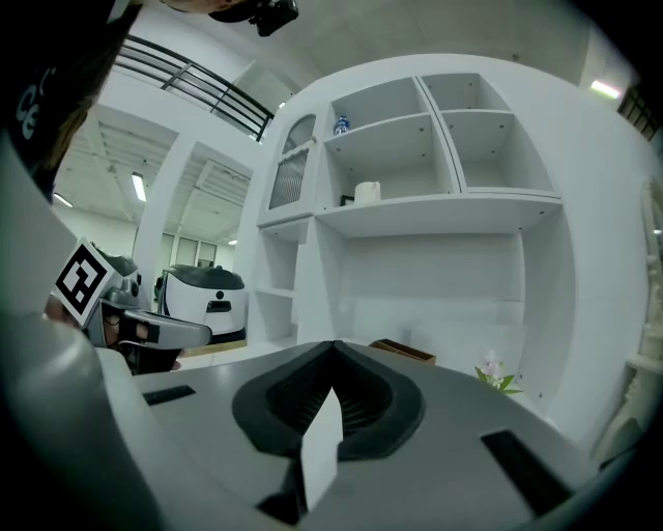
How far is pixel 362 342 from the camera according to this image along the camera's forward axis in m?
0.572

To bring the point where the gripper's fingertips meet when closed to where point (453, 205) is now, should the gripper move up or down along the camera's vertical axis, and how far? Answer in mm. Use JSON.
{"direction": "up", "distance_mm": 195}

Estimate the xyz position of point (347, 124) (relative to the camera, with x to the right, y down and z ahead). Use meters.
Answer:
(0.064, -0.612, 0.549)

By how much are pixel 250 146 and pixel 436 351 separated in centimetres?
245.9

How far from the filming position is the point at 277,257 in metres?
0.674

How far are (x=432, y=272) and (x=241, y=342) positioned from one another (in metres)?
0.973

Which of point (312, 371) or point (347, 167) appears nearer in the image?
point (312, 371)

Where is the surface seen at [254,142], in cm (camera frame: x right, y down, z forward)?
(-97.7, -152.5, 153.8)

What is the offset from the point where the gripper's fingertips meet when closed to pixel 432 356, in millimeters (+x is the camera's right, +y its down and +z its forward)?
(283, 200, 249)

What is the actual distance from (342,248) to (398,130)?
485mm

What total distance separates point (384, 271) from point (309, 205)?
14.85 inches

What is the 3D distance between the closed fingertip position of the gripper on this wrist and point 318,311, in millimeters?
407

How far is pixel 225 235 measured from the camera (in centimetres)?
436.8

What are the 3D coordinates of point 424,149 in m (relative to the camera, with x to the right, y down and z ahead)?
(0.347, -0.437, 0.466)

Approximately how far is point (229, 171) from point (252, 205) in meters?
1.029

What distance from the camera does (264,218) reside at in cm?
58.4

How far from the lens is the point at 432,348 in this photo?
0.464 m

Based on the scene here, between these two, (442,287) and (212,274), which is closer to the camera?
(442,287)

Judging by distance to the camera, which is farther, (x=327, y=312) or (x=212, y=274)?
(x=212, y=274)

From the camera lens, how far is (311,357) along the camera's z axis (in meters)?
0.081

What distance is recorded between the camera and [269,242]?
2.098 feet

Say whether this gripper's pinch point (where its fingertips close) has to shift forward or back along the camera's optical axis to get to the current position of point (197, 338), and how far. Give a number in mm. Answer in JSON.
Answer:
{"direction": "forward", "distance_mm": 68}

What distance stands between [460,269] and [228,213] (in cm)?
403.4

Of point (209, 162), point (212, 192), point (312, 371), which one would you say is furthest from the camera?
point (212, 192)

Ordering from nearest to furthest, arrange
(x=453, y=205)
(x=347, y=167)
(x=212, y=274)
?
(x=453, y=205) < (x=347, y=167) < (x=212, y=274)

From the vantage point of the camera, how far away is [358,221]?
48.5 cm

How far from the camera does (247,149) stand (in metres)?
1.492
